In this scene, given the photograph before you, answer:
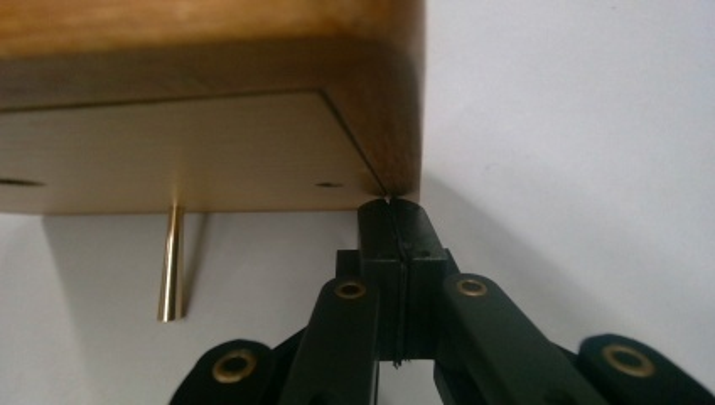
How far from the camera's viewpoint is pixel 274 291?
13.4cm

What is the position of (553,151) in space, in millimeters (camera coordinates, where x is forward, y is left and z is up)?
(147, -79, 21)

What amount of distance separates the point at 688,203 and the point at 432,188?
89 mm

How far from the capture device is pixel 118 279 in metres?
0.146

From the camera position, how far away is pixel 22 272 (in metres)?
0.154

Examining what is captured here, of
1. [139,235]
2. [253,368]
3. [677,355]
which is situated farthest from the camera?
[139,235]

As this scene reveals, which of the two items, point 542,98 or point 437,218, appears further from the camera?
point 542,98

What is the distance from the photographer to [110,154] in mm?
67

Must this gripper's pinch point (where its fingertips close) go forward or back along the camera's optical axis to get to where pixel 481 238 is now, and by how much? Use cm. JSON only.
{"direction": "forward", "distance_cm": 2.1}

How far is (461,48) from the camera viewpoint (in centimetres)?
18.6

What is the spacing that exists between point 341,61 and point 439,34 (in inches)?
6.94

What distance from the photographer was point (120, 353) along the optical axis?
0.130 meters

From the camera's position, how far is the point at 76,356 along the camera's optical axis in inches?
5.20

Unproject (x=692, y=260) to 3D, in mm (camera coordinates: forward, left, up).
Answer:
(119, -109, -19)

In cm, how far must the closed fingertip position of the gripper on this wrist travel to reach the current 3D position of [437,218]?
3.5

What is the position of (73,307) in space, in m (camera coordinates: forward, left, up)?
(0.142, 0.111, -0.041)

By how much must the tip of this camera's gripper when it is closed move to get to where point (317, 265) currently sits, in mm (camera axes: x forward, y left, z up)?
(24, 23, -17)

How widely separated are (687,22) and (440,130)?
131 millimetres

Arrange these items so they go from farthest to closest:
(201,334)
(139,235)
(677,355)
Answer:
(139,235)
(201,334)
(677,355)

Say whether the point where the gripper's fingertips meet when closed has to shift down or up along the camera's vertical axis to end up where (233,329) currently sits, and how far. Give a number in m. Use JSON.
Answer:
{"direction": "down", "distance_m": 0.039}

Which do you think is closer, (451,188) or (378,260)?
(378,260)

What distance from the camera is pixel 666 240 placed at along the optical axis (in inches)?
4.84

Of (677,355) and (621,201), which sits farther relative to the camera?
(621,201)

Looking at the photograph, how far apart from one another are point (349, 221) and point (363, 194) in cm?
4.7

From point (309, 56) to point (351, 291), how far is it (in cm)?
4.6

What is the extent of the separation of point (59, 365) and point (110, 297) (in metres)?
0.026

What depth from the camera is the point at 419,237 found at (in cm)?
8.2
